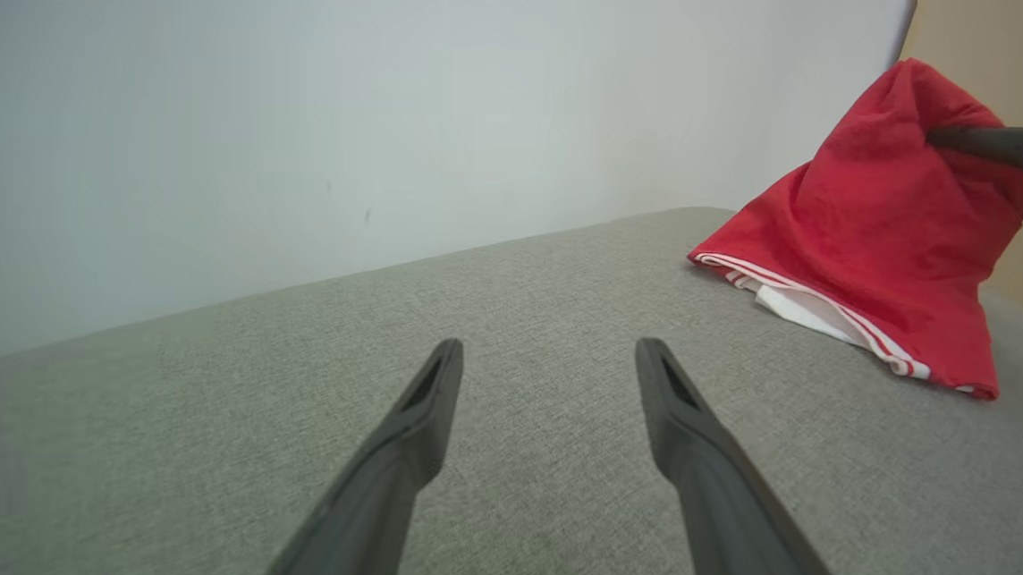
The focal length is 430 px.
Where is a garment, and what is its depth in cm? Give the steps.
Position in the image: (874, 224)
Edge pixels: (835, 338), (980, 103)
Size in the image = √((980 − 835)² + (338 − 103)²) = 276 px
Actual size ≈ 18.0 cm
Distance = focal length × actual size ÷ size in the image = 430 × 18.0 ÷ 276 = 28.0 cm
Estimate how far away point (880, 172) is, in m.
0.300
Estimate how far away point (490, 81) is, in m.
0.489
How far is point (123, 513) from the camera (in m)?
0.131
